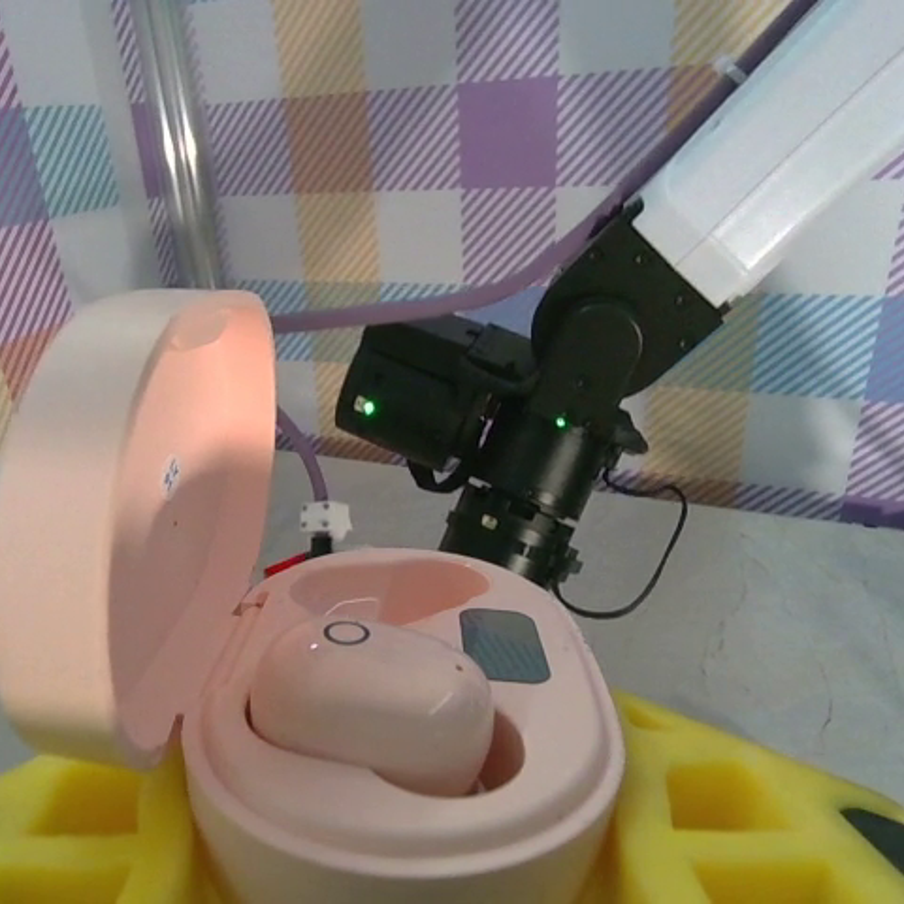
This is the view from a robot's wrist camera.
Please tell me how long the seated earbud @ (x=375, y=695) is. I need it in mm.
20 mm
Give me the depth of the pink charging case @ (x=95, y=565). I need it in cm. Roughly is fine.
5 cm
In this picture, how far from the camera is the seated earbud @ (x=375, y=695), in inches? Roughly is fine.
2 in
